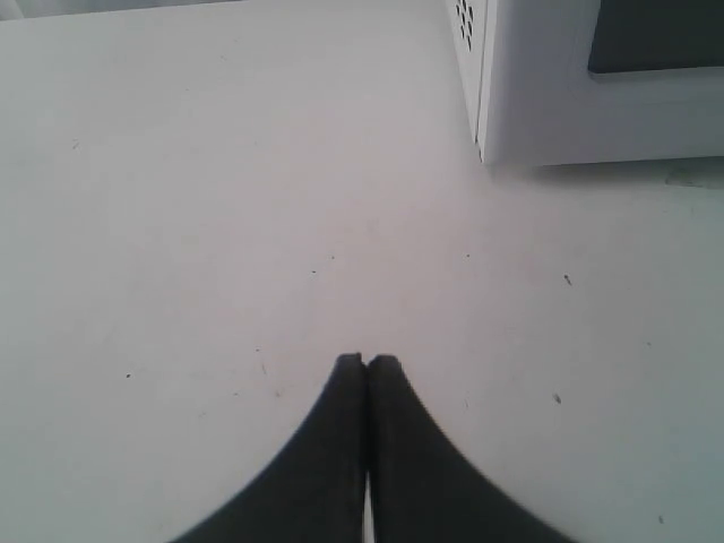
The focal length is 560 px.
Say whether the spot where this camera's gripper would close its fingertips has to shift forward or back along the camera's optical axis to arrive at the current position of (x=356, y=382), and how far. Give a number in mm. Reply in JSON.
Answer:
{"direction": "back", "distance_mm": 19}

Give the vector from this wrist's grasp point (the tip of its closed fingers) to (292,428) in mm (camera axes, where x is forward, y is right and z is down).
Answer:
(134, -32, 50)

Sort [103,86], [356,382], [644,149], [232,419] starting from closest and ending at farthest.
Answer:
[356,382]
[232,419]
[644,149]
[103,86]

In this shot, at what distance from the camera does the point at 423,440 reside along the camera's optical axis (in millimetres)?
83

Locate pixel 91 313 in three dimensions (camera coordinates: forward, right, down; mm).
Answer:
(315, -151, 38)

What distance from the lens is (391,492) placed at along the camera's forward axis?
70 millimetres

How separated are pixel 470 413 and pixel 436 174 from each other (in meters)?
0.19

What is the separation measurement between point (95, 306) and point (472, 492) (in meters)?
0.30

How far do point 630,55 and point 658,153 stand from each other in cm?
7.1

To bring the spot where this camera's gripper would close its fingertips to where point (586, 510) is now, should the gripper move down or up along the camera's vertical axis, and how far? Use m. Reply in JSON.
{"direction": "down", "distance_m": 0.070}

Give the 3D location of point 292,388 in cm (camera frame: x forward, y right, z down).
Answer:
(26.9, -3.2, 6.8)

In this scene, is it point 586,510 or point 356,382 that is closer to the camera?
point 356,382

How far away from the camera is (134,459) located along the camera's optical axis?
9.74 inches

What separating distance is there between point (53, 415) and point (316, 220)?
0.590 feet

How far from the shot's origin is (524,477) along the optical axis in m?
0.23

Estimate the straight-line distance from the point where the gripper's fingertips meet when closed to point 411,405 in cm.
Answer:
2.8

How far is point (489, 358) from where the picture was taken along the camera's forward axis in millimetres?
274

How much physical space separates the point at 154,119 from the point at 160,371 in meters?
0.27

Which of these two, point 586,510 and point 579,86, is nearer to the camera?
point 586,510

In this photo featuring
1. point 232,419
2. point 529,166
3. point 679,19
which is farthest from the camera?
point 529,166

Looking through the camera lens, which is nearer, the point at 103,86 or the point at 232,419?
the point at 232,419

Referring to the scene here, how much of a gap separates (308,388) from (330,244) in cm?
10.3

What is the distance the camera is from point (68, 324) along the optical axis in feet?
1.02

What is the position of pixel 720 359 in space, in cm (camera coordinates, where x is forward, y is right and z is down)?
(26.4, 16.9, 5.3)

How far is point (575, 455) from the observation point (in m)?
0.23

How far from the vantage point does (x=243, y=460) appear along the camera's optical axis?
24.3 cm

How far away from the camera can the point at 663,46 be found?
305mm
